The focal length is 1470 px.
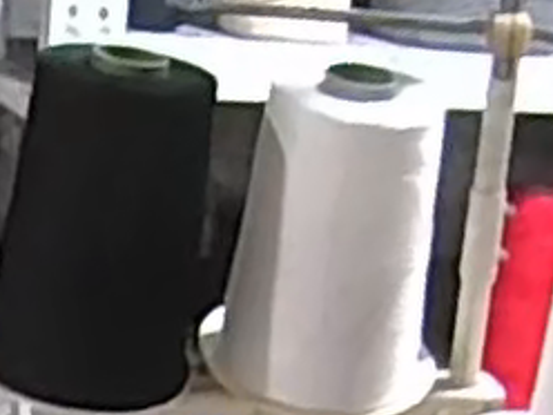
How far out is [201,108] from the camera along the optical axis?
27.64 inches

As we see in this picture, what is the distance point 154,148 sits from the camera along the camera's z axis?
69.9cm

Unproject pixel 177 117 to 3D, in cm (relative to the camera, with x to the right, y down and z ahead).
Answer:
(-4.7, -4.3, 69.9)

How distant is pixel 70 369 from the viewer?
707mm

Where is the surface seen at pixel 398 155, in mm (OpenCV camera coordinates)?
(57, -25, 690)

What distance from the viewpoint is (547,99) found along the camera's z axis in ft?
7.154

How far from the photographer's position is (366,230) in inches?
27.99

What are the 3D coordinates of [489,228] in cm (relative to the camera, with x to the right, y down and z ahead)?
(11.2, 1.1, 78.7)

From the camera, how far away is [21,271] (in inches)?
27.66

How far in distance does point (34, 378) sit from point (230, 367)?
101mm

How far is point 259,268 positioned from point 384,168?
84mm

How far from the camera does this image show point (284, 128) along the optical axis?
2.303 feet

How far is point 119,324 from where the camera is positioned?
714mm

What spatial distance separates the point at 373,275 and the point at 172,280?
0.327ft

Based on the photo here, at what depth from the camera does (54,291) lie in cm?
70.0
